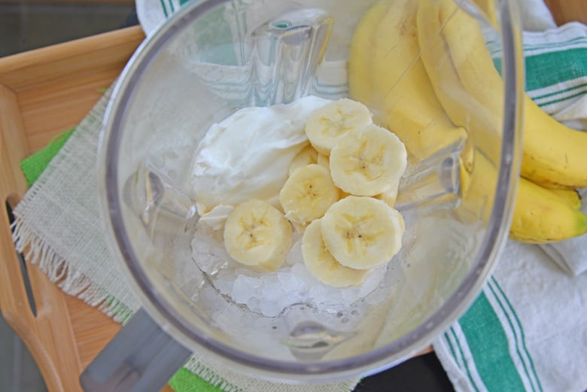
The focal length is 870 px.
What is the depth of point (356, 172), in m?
0.34
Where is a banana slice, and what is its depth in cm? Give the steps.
Location: (362, 232)
Edges: (321, 226), (401, 237)
Span in pixels = √((401 − 321)² + (237 − 226)²) = 81 px
True span ≈ 3.1 cm
Distance = focal length × true span ÷ span in pixels = 870 × 3.1 ÷ 81 = 33.3 cm
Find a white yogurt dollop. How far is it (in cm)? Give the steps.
Location: (248, 156)
Edges: (197, 205), (317, 97)
Span in pixels = √((317 − 197)² + (205 − 97)²) = 161 px
True span ≈ 6.7 cm
Distance = focal length × true span ÷ span in pixels = 870 × 6.7 ÷ 161 = 36.2 cm
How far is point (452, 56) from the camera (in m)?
0.35
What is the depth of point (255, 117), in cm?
36.8
